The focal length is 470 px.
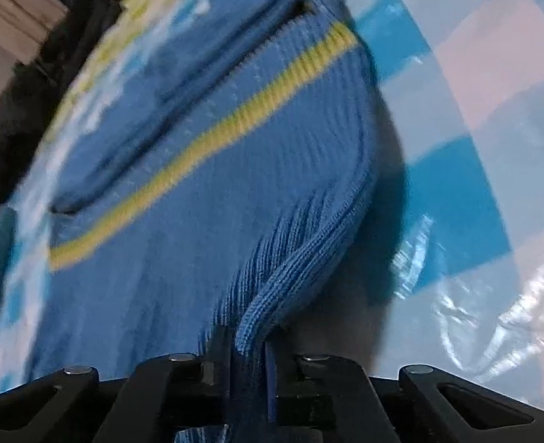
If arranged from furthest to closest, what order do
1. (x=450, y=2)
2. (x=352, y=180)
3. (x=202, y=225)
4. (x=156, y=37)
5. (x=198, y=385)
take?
(x=156, y=37) → (x=202, y=225) → (x=450, y=2) → (x=352, y=180) → (x=198, y=385)

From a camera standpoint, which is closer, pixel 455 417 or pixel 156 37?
pixel 455 417

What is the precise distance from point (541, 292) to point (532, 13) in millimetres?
116

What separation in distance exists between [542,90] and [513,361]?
9.4 centimetres

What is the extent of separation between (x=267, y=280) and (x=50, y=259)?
1.065 ft

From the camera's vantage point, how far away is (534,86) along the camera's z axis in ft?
0.482

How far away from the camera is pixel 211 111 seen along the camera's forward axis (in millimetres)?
301

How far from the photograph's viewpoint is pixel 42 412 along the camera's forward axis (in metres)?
0.068

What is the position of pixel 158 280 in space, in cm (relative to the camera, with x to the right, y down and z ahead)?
(-5.7, 2.9, 23.3)

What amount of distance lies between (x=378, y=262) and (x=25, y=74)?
1.070 metres

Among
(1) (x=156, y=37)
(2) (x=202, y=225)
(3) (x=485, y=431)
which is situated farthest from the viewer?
(1) (x=156, y=37)

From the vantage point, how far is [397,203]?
0.170 meters

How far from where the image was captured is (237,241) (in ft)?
0.647

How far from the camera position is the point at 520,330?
0.380 feet

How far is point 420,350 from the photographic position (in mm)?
136

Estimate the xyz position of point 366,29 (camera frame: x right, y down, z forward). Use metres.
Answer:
(0.051, -0.101, 0.234)

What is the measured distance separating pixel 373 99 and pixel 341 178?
58 mm

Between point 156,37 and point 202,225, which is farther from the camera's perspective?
point 156,37

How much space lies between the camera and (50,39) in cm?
102.5

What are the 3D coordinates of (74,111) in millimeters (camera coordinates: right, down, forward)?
(-340, -192, 756)

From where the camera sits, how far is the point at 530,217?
0.129m

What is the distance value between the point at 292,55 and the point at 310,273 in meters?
0.164

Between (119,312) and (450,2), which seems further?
(119,312)
